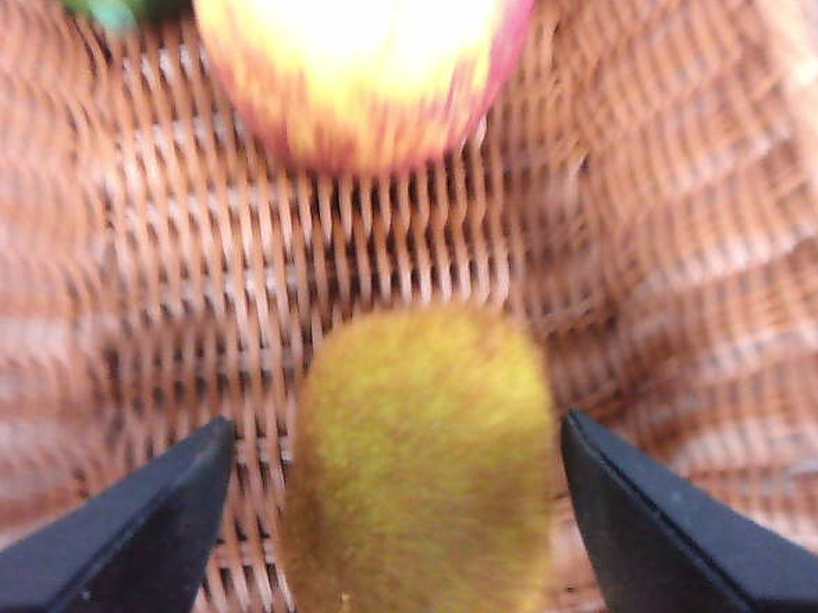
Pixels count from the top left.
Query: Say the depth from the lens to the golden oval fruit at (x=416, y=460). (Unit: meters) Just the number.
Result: 0.113
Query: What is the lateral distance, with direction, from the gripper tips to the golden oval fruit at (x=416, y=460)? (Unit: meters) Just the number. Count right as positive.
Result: 0.002
